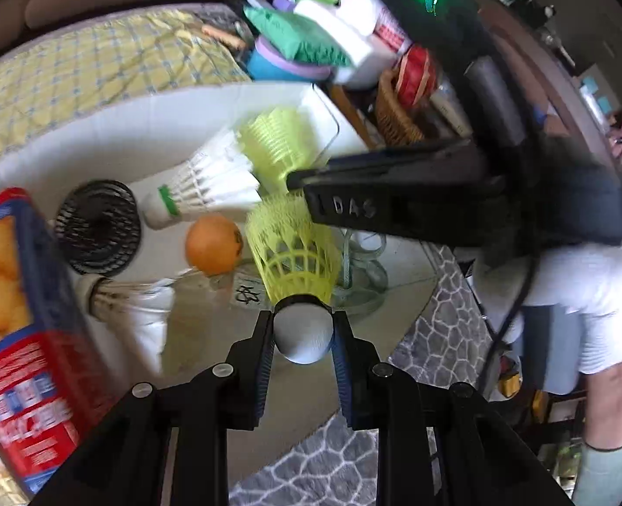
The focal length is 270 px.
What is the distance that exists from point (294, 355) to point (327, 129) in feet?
0.633

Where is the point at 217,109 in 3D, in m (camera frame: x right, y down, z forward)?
(-0.070, -0.109, 0.175)

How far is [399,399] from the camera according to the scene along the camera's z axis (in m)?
0.065

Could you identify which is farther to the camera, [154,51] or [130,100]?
[154,51]

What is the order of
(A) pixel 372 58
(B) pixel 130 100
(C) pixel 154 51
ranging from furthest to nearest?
(A) pixel 372 58 > (C) pixel 154 51 > (B) pixel 130 100

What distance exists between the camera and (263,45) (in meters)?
0.268

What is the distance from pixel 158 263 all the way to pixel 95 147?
0.096m

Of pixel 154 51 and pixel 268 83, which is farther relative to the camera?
pixel 154 51

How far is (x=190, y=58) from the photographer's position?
25.1cm

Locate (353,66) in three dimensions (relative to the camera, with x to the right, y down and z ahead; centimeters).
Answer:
(6.4, -26.8, 31.6)

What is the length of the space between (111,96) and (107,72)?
56 millimetres

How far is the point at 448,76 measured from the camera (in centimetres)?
6.6

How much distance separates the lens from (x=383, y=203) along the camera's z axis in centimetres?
9.5

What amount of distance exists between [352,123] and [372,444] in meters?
0.371

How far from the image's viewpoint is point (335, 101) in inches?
13.22

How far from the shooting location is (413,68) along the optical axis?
12.61 inches

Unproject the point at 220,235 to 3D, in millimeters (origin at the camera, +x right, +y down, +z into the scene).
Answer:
(-56, -11, 160)

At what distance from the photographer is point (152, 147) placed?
6.53 inches

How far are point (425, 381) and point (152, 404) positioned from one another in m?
0.273

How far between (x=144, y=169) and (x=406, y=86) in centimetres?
38.2

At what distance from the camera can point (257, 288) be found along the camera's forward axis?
174mm

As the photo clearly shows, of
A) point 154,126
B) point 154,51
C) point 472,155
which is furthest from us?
point 154,51

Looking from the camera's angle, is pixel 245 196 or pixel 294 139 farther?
pixel 294 139
